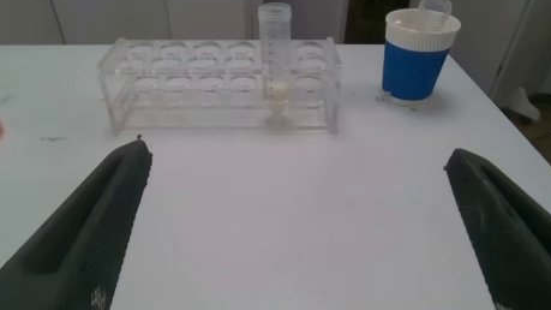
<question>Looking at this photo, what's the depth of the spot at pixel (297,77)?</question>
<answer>39.8 cm from the camera.</answer>
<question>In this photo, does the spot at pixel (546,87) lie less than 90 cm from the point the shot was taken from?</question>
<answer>no</answer>
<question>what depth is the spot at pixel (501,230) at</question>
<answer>About 9.4 cm.</answer>
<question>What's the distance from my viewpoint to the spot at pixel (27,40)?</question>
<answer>Close to 134.2 cm.</answer>
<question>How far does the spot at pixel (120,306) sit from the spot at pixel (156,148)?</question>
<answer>17.8 cm</answer>
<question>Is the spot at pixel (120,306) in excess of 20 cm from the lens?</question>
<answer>yes</answer>
